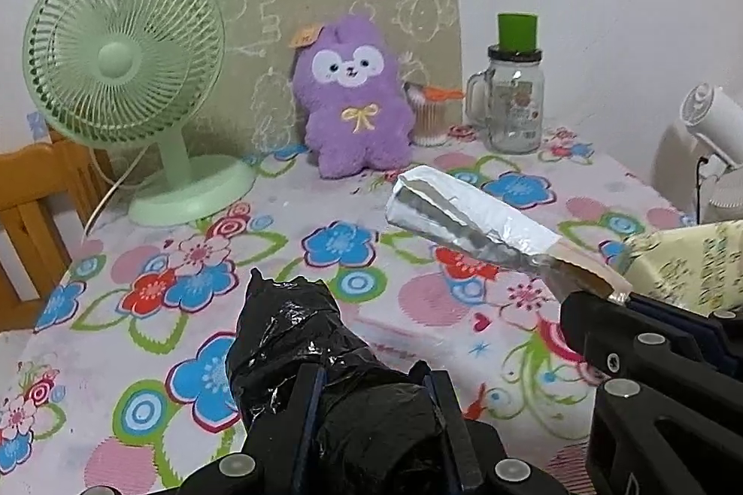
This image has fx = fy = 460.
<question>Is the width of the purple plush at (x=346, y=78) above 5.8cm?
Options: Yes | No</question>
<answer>Yes</answer>
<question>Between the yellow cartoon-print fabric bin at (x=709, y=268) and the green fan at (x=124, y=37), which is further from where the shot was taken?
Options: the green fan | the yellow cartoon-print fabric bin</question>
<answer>the green fan</answer>
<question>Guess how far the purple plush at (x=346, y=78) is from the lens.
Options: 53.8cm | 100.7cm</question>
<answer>53.8cm</answer>
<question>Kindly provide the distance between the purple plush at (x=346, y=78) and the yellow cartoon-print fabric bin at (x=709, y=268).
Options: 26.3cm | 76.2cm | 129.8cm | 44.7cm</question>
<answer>44.7cm</answer>
